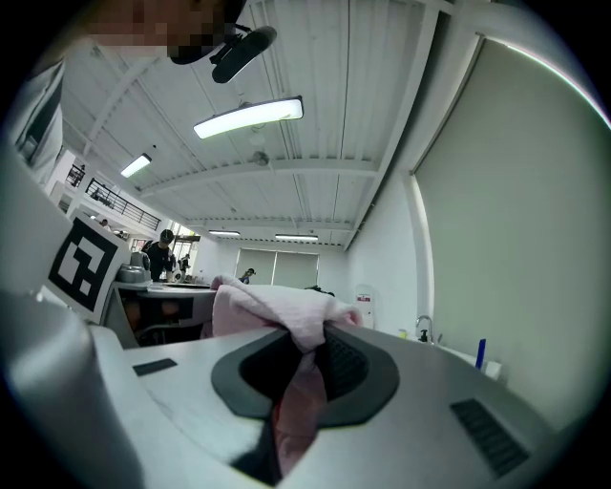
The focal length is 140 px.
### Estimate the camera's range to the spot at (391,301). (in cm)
153 cm

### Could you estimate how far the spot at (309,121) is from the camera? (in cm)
133 cm

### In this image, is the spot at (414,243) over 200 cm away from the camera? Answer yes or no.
no

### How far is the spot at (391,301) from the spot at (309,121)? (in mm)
2311 mm

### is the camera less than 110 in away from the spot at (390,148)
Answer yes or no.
yes

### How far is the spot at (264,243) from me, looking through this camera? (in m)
5.37 m

